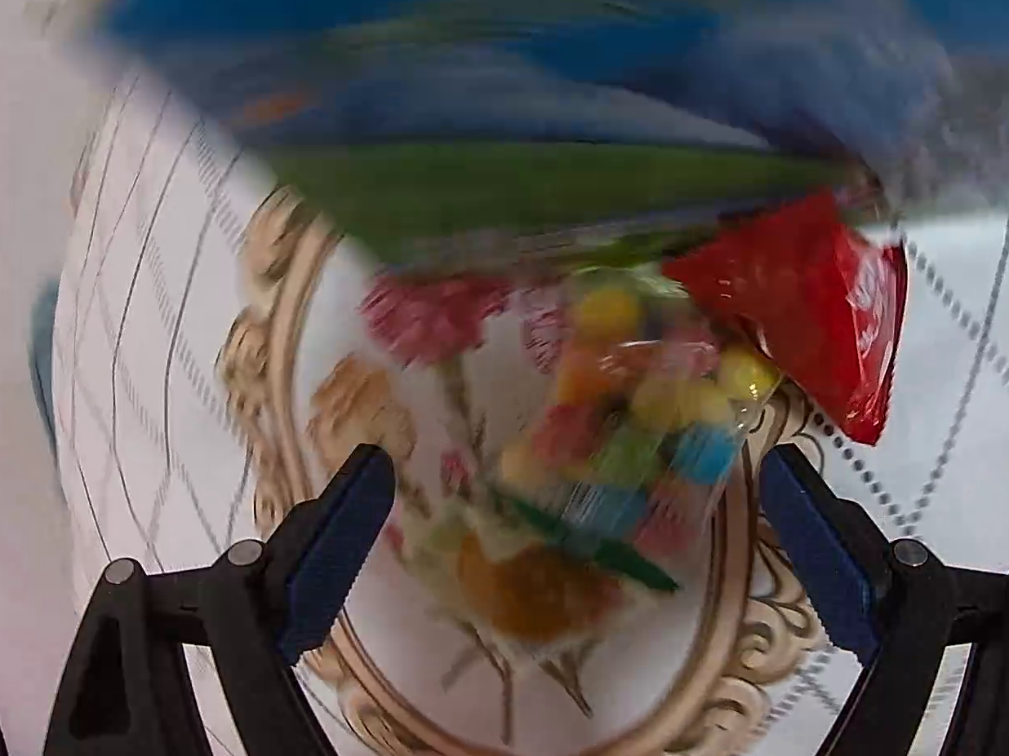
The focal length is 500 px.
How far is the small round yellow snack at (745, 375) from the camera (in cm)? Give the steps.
True size ≈ 1.3 cm
Edges: (730, 398), (759, 355)
Size in the image = √((759 - 730)² + (398 - 355)²) = 52 px
Distance from the camera = focal length × true size / size in the image = 500 × 1.3 / 52 = 12.5 cm
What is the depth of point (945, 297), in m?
0.113
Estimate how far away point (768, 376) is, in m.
0.117
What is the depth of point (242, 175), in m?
0.160
